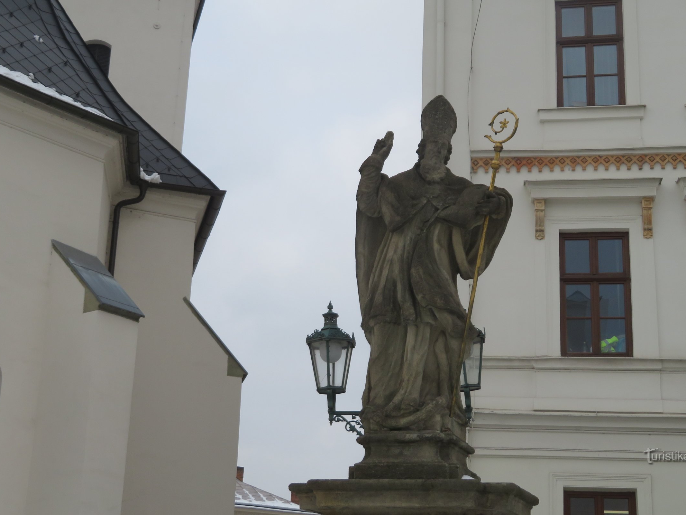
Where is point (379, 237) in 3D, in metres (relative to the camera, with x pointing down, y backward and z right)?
(-0.12, -5.95, 0.22)

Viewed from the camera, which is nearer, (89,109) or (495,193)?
(495,193)

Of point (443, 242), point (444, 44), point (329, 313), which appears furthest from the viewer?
point (444, 44)

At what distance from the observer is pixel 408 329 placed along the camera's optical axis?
18.4 feet

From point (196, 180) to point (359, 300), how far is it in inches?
371

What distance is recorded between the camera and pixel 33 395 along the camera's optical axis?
10.6 m

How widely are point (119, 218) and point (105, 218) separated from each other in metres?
0.92

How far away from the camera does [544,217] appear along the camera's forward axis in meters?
13.6

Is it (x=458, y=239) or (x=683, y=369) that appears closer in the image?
(x=458, y=239)

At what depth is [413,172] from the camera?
5.90 m

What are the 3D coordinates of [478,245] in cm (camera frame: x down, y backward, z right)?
(-7, -577, 78)

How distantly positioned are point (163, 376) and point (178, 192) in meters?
2.74

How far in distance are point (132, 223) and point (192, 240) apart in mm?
894

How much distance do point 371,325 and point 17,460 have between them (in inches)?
238

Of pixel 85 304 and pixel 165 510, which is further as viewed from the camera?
pixel 165 510

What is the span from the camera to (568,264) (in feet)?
44.6

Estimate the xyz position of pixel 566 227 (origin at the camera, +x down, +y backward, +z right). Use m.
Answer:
(-0.41, -13.58, 3.04)

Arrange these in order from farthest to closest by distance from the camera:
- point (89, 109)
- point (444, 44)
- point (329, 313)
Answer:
point (444, 44) → point (89, 109) → point (329, 313)

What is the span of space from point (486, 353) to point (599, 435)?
5.76 feet

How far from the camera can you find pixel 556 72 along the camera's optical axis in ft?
47.4

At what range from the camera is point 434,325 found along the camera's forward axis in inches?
219

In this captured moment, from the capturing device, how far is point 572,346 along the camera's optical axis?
43.3 feet

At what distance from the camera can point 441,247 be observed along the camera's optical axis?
18.7 feet
